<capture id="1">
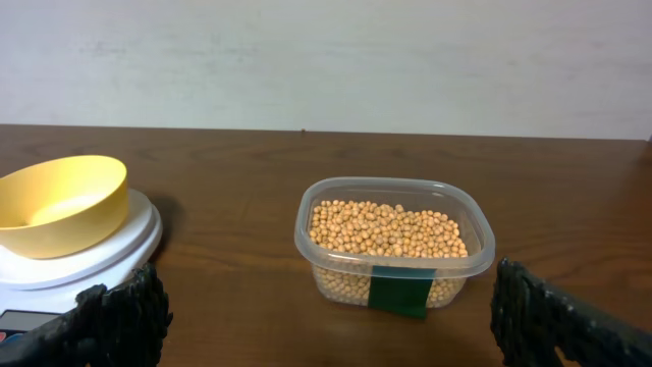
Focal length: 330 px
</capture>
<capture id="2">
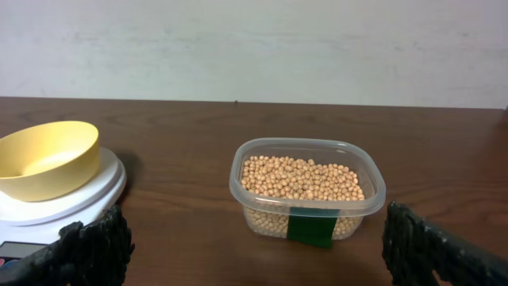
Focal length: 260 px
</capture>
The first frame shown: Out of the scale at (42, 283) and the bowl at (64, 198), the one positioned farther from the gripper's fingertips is the bowl.
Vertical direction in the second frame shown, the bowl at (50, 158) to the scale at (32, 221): down.
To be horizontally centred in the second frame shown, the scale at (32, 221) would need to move right.
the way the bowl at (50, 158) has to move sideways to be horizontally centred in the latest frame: right.
